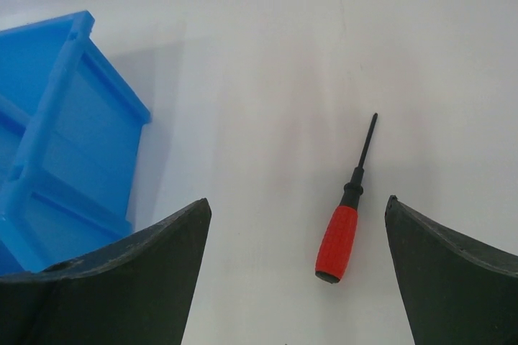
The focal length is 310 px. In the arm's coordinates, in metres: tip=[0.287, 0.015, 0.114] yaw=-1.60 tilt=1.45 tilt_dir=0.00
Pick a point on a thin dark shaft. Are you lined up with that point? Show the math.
Thin dark shaft: pixel (374, 118)
Going straight down, the gripper lands at: (318, 259)
Error right in the picture ≈ 0.057 m
Error up in the picture ≈ 0.141 m
Picture right, in the arm's axes = (cos(yaw), sin(yaw)) = (cos(-1.60), sin(-1.60)) = (-0.029, -1.000)
Picture up, in the arm's axes = (-sin(yaw), cos(yaw)) = (1.000, -0.029)
Move = error right × picture right + error up × picture up = 0.057 × (-0.029, -1.000) + 0.141 × (1.000, -0.029) = (0.139, -0.061) m
Goal = tip + move = (0.287, 0.015) + (0.139, -0.061) = (0.426, -0.046) m
Distance to move = √(0.139² + (-0.061)²) = 0.152 m
Lined up (within 0.02 m)? 0.152 ≥ 0.02, so no
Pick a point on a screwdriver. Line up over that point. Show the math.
Screwdriver: pixel (338, 240)
Going straight down, the gripper lands at: (318, 259)
Error right in the picture ≈ 0.016 m
Error up in the picture ≈ 0.013 m
Picture right, in the arm's axes = (cos(yaw), sin(yaw)) = (cos(-1.60), sin(-1.60)) = (-0.029, -1.000)
Picture up, in the arm's axes = (-sin(yaw), cos(yaw)) = (1.000, -0.029)
Move = error right × picture right + error up × picture up = 0.016 × (-0.029, -1.000) + 0.013 × (1.000, -0.029) = (0.013, -0.016) m
Goal = tip + move = (0.287, 0.015) + (0.013, -0.016) = (0.300, -0.001) m
Distance to move = √(0.013² + (-0.016)²) = 0.021 m
Lined up to begin with (within 0.02 m)? 0.021 ≥ 0.02, so no
